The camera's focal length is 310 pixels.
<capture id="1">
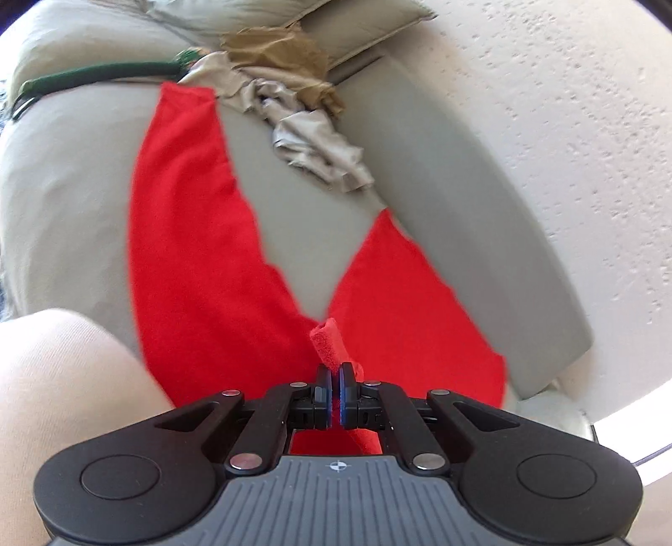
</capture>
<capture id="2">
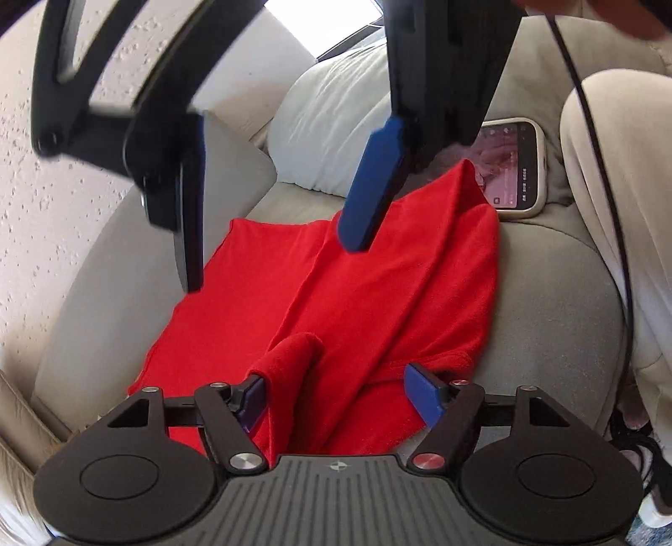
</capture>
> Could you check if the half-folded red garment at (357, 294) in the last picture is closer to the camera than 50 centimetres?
Yes.
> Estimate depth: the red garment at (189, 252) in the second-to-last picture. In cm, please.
19.9
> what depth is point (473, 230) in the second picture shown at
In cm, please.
17.7
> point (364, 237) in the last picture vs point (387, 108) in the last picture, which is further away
point (387, 108) in the last picture
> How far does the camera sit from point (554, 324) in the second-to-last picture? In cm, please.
56.1
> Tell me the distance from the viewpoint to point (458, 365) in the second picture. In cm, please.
13.3
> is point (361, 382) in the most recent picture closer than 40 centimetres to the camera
Yes.
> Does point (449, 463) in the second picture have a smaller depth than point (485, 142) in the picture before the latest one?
Yes.
